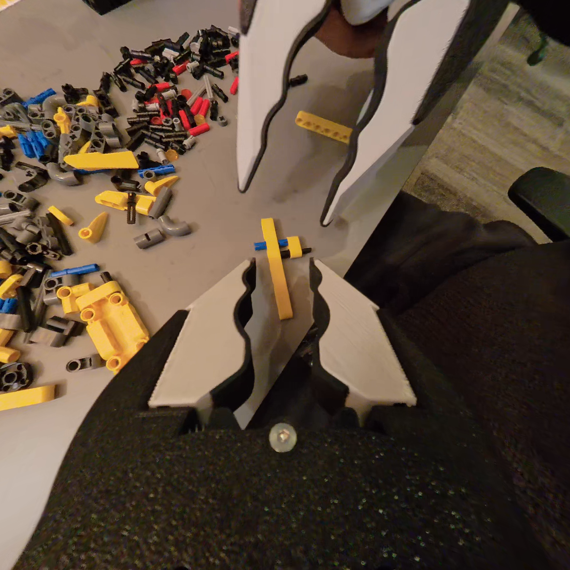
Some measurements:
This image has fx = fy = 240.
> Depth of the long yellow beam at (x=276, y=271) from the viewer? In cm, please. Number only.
15.8
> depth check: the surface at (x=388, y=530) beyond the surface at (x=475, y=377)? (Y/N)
N
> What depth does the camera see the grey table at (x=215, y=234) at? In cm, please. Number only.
16.7
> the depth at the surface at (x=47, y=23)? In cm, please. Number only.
19.6
